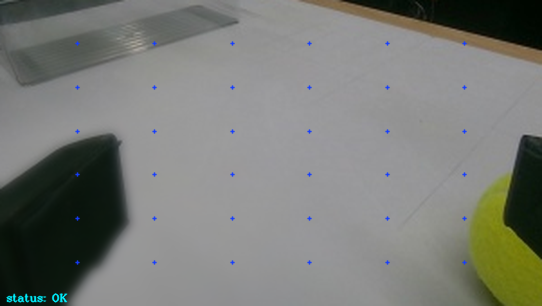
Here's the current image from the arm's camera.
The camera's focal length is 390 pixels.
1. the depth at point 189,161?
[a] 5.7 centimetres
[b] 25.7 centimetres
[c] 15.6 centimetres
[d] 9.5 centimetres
[b]
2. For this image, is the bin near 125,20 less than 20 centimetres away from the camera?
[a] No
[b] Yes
[a]
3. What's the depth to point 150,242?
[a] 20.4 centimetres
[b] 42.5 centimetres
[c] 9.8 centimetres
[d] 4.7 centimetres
[a]
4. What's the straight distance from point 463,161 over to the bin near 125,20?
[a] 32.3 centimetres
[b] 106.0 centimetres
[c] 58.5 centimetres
[a]
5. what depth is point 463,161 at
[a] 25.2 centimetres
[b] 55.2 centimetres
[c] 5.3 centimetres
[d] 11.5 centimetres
[a]
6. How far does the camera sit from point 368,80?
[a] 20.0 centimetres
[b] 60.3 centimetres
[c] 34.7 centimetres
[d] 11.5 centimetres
[c]
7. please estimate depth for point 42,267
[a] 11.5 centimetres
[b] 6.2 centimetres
[b]
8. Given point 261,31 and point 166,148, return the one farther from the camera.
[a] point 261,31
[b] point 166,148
[a]
